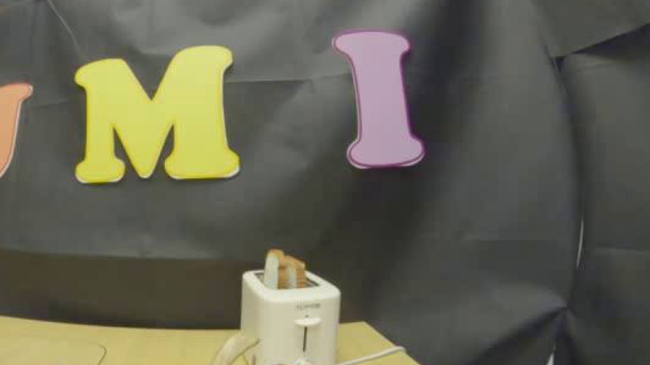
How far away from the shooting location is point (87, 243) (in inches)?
28.32

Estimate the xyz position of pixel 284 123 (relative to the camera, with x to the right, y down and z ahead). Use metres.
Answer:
(-0.073, -0.127, 0.767)

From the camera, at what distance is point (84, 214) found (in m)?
0.728

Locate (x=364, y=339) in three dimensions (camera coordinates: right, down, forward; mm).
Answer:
(98, 331, 732)

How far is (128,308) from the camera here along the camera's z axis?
726 mm

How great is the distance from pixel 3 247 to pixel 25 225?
3.53 inches

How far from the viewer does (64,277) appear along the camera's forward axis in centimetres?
70.5

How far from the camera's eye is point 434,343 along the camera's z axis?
2.500 ft

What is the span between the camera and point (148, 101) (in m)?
0.766

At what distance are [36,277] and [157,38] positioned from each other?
679 mm

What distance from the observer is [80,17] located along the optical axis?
790mm

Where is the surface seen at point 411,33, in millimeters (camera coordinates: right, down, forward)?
(209, -347, 794)

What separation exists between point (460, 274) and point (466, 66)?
0.465 m

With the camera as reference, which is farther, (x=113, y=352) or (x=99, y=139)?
(x=99, y=139)

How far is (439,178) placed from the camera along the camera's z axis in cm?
78.5

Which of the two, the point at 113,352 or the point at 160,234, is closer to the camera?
the point at 113,352

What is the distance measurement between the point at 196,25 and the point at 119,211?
1.620 feet

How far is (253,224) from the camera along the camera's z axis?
0.755 meters

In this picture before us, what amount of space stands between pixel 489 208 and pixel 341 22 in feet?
1.656

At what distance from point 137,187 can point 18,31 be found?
0.641 meters
